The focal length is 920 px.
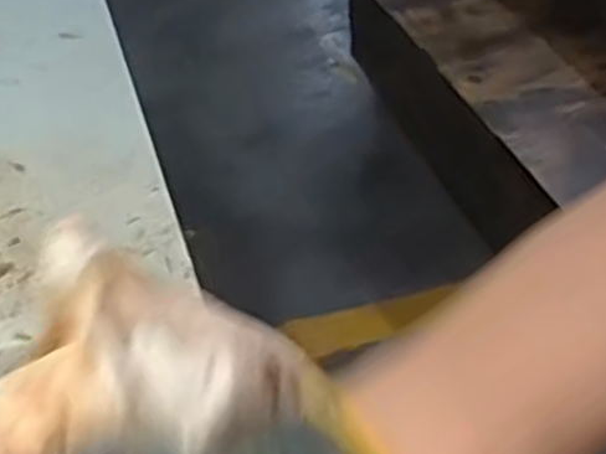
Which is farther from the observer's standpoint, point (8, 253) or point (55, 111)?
point (55, 111)

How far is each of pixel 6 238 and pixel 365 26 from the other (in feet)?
5.782

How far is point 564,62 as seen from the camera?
6.803ft

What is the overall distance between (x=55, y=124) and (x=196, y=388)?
88.4 cm

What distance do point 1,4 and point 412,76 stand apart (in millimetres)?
1154

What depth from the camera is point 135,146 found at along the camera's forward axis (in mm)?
1027

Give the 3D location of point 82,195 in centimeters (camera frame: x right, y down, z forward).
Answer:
(-24.0, -3.4, 98.0)

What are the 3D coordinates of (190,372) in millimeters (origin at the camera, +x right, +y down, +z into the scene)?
(-33, 43, 269)

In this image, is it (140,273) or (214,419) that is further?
(140,273)

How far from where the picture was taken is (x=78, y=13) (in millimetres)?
1265

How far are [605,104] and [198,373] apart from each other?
180.3 cm

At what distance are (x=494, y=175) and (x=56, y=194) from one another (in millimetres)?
1162

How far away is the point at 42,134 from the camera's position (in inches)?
42.54

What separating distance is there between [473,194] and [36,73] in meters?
1.155

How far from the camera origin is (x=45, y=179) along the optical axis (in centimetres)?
102.0

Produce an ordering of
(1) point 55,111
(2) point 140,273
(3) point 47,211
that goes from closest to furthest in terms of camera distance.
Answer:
(2) point 140,273 < (3) point 47,211 < (1) point 55,111

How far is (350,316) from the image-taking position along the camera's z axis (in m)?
1.931

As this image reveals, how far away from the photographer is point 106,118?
1075mm

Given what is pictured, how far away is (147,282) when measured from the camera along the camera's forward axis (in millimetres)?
304

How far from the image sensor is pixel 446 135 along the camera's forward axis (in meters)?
2.108

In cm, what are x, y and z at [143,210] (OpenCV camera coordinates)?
(-16.3, -1.7, 92.2)

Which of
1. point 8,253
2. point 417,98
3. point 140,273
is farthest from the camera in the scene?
point 417,98
